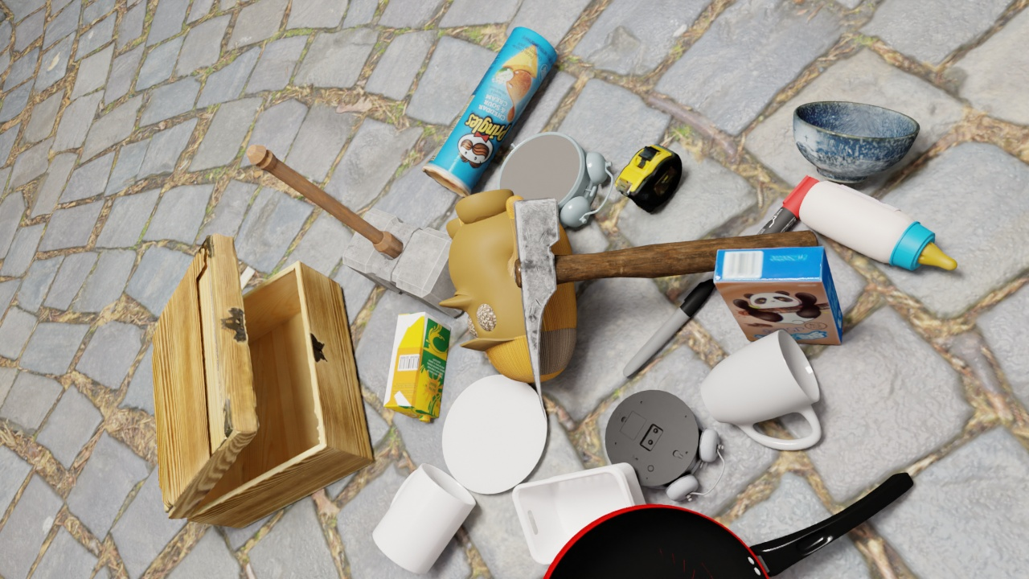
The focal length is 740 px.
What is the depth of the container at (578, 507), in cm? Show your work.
Edges: (521, 529), (641, 489)
Actual size ≈ 12.2 cm
Apparent size = √((641 − 521)² + (529 − 489)²) = 126 px
Distance from the camera = focal length × actual size / apparent size = 740 × 12.2 / 126 = 71.7 cm
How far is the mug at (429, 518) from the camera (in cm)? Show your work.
Edges: (450, 476), (390, 560)
Actual size ≈ 11.5 cm
Apparent size = √((450 − 390)² + (560 − 476)²) = 103 px
Distance from the camera = focal length × actual size / apparent size = 740 × 11.5 / 103 = 82.6 cm
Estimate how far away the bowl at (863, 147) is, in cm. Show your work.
Edges: (793, 130), (919, 130)
Actual size ≈ 12.5 cm
Apparent size = 919 − 793 = 126 px
Distance from the camera = focal length × actual size / apparent size = 740 × 12.5 / 126 = 73.4 cm
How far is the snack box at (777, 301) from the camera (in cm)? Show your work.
Edges: (715, 286), (835, 286)
Actual size ≈ 10.8 cm
Apparent size = 835 − 715 = 120 px
Distance from the camera = focal length × actual size / apparent size = 740 × 10.8 / 120 = 66.6 cm
